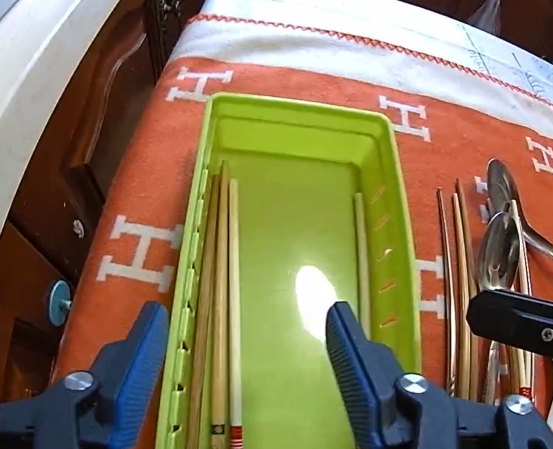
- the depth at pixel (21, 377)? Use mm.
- 191 mm.
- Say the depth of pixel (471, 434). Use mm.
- 67 mm.
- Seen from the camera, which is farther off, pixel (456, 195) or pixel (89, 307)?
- Pixel (456, 195).
